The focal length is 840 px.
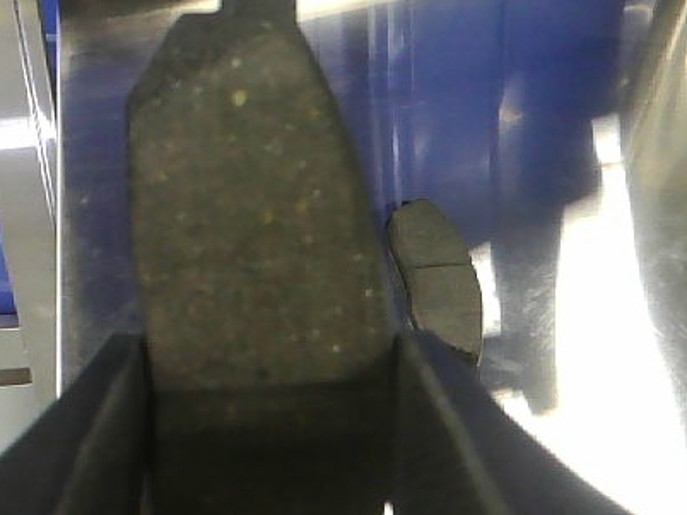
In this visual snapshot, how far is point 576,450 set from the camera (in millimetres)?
369

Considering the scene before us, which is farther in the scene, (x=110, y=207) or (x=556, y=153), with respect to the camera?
(x=556, y=153)

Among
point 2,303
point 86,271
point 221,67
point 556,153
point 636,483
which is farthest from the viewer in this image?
point 2,303

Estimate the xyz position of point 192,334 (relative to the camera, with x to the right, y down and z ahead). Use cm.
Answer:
(-2.0, 1.0, 11.1)

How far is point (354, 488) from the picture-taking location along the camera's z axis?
11.9 cm

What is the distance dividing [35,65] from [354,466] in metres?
0.573

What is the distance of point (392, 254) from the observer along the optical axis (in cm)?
43.0

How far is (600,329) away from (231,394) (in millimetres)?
334

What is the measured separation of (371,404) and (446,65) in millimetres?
473

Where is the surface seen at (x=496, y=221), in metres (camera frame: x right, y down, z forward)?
(0.081, -0.020, 0.459)

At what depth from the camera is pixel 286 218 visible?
11.2cm

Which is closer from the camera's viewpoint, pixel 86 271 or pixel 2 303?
pixel 86 271

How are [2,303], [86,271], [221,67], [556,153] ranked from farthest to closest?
[2,303] → [556,153] → [86,271] → [221,67]

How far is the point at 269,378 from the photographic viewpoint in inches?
4.45

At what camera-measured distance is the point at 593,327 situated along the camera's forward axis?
41.6 centimetres

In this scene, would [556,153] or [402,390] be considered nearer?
[402,390]

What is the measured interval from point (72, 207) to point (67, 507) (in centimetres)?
37.7

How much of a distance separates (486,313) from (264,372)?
31.1cm

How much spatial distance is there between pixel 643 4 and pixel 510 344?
366mm

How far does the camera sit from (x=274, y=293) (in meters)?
0.114

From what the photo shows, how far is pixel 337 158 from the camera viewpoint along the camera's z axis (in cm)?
11.0

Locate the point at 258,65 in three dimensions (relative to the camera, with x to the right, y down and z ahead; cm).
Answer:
(-1.1, -2.5, 10.8)

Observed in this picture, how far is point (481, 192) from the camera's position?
47.5 centimetres
